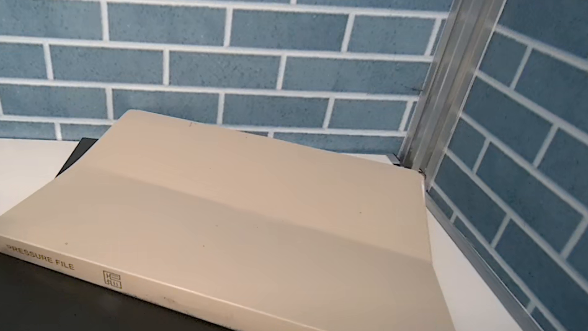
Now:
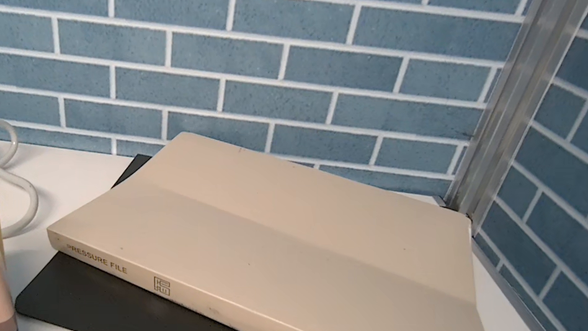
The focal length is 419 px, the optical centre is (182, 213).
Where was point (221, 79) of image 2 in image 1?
[165, 50]
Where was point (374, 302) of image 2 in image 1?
[332, 271]
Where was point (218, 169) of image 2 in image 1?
[168, 146]
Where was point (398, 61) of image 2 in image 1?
[344, 18]
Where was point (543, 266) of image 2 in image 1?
[494, 215]
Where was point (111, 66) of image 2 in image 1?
[45, 44]
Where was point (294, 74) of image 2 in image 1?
[240, 40]
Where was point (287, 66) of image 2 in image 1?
[232, 31]
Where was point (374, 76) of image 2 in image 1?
[321, 36]
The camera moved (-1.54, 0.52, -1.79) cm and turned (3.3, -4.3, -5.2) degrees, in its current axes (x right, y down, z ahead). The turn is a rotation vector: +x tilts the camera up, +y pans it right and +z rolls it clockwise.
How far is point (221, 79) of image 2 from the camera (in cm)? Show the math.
Same point in image 1: (165, 50)
Lens distortion: small, but non-square pixels can throw off triangulation
Estimated depth ≈ 47.3 cm
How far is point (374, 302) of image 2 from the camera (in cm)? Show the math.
Same point in image 1: (332, 271)
Lens distortion: small, but non-square pixels can throw off triangulation
Estimated depth ≈ 29.0 cm
